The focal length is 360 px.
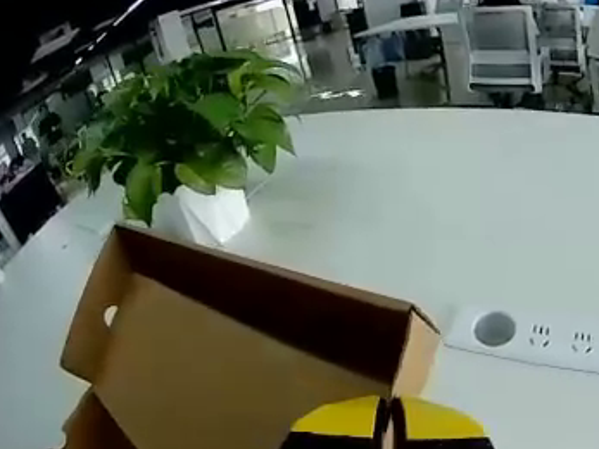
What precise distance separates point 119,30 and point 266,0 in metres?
2.68

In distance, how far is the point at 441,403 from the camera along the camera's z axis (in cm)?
26.4

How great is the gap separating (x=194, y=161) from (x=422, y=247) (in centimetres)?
31.4

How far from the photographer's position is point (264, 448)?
6.55 inches

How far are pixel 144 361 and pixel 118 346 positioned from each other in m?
0.05

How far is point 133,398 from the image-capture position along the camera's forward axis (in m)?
0.25

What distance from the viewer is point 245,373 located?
0.20 meters

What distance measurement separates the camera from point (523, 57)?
168.3 centimetres

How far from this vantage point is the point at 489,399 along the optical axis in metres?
0.25

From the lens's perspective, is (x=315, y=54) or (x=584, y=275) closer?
(x=584, y=275)

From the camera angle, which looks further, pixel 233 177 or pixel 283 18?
pixel 283 18

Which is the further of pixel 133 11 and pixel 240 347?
pixel 133 11

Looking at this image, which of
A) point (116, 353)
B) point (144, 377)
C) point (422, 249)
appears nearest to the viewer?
point (144, 377)

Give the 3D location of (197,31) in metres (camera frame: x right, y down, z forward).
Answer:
(-1.932, -3.242, 5.530)

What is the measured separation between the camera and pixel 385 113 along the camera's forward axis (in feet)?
2.88

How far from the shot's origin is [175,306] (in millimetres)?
261

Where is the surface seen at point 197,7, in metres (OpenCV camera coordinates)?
(-2.008, -3.709, 5.445)

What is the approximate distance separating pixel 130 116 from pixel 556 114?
791 millimetres

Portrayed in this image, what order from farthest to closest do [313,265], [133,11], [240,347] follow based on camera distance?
[133,11]
[313,265]
[240,347]

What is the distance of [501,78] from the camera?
1.82 m

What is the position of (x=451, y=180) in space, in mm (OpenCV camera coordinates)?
(233, -70, 527)

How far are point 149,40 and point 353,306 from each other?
7.05 m

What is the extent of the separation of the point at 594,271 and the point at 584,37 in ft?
8.63
